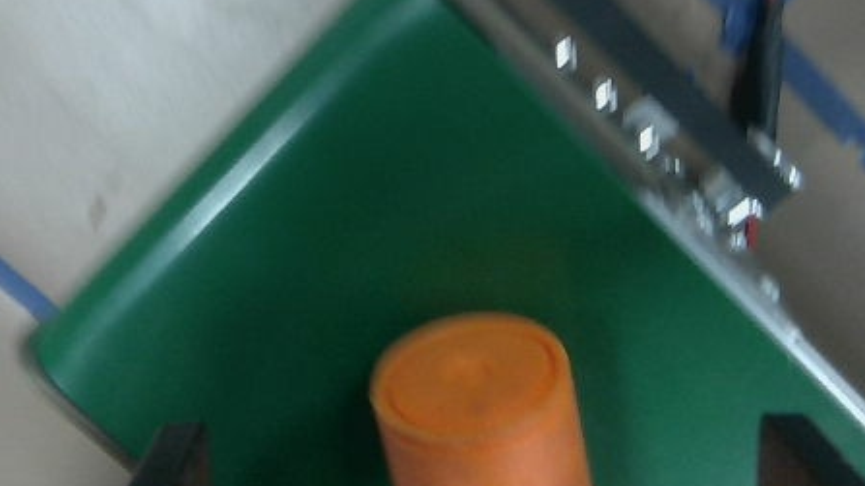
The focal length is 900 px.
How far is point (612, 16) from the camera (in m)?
0.21
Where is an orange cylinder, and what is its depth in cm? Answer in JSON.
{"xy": [471, 394], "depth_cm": 20.7}
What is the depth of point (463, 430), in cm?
20.0
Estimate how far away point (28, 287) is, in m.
0.32
